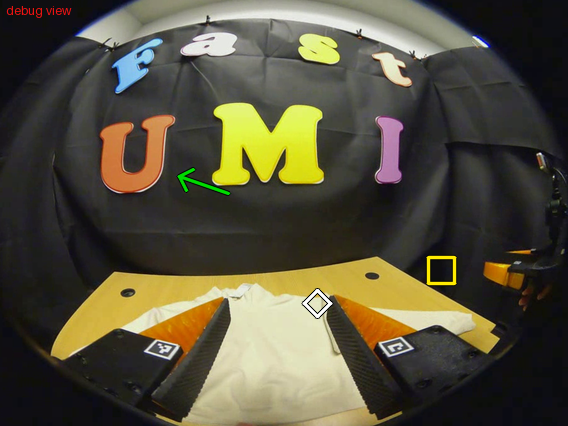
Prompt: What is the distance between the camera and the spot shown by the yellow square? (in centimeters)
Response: 73.4cm

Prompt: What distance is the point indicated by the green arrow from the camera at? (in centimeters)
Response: 56.1cm

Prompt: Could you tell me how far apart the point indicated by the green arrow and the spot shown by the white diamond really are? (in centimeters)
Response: 60.2cm

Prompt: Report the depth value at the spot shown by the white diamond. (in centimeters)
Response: 50.0cm

